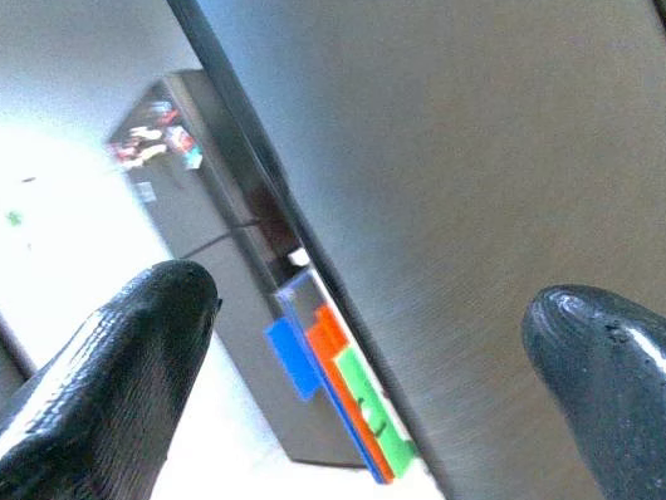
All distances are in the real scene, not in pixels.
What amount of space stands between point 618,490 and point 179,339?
70 mm

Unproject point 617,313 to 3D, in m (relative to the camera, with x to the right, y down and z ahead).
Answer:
(0.044, 0.010, 0.078)

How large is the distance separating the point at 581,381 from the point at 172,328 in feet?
0.216

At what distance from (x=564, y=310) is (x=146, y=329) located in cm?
6.9

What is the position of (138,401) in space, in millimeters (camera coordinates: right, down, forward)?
(-26, 21, 69)

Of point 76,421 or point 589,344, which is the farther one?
point 589,344

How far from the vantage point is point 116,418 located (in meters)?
0.064

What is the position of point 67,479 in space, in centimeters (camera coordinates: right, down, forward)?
(-3.0, 2.6, 5.7)

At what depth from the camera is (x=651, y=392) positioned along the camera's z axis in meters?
0.066

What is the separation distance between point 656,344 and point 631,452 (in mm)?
15

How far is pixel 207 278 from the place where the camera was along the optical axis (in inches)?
3.90

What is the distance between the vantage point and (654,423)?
6.5 centimetres

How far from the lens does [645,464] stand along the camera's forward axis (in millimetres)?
67

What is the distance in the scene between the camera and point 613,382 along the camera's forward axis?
0.073 m

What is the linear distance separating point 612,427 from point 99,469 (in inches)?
2.75

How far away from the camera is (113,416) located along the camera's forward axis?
0.207 ft

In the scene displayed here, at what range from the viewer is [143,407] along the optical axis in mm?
70

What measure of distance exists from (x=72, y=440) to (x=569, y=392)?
76 millimetres

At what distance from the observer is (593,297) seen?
86mm
